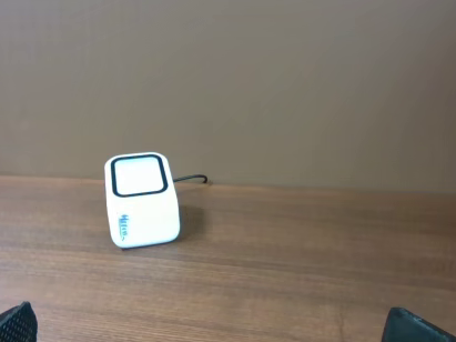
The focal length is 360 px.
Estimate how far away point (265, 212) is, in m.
0.558
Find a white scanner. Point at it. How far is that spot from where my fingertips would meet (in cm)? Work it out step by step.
Where the fingertips would meet: at (208, 324), depth ≈ 9.5 cm
White scanner: at (142, 202), depth ≈ 46.3 cm
Ahead = object depth - fingertip depth = 46.3 - 9.5 = 36.8 cm
Right of the fingertips ≈ -8.5 cm
Down from the fingertips ≈ -2.2 cm
Total distance = sqrt(ahead^2 + right^2 + down^2) = sqrt(36.8^2 + (-8.5)^2 + (-2.2)^2) = 37.8 cm
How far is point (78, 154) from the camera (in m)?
0.675
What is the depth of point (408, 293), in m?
0.386
